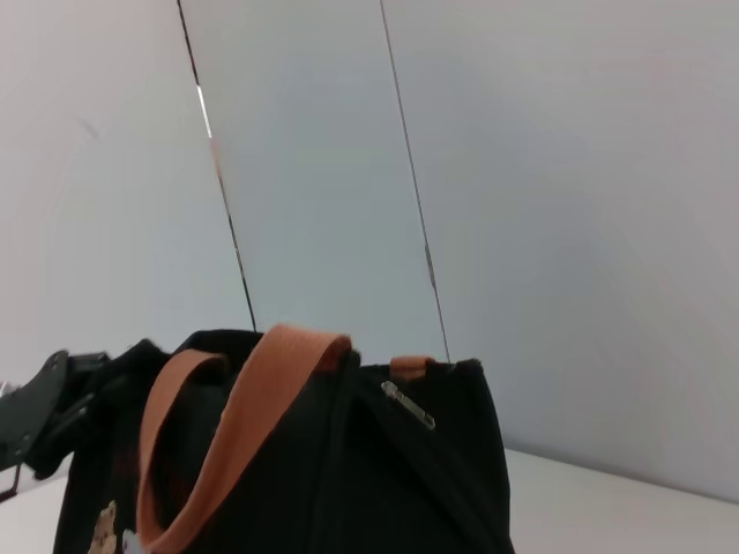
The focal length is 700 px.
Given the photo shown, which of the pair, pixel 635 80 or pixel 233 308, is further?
pixel 233 308

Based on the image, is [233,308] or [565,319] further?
[233,308]

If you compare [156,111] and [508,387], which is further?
[156,111]

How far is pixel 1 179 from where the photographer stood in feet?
2.71

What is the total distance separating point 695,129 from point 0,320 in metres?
0.76

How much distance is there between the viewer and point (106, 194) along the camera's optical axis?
0.91 meters

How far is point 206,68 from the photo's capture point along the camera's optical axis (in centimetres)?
97.1

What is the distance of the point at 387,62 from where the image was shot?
72.8 cm

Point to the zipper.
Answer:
(410, 406)

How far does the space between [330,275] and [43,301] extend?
35.0 cm

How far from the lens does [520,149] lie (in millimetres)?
632

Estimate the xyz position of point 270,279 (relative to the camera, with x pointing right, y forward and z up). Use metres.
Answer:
(-0.151, 0.989, -0.002)

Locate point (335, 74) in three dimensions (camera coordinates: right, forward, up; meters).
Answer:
(-0.047, 0.789, 0.230)

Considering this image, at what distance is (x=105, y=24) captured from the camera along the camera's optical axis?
0.90 meters

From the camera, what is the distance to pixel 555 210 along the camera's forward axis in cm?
61.8

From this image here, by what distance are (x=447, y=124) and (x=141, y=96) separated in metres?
0.46

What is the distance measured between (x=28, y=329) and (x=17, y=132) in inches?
9.27

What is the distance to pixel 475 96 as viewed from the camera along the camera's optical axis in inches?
25.77
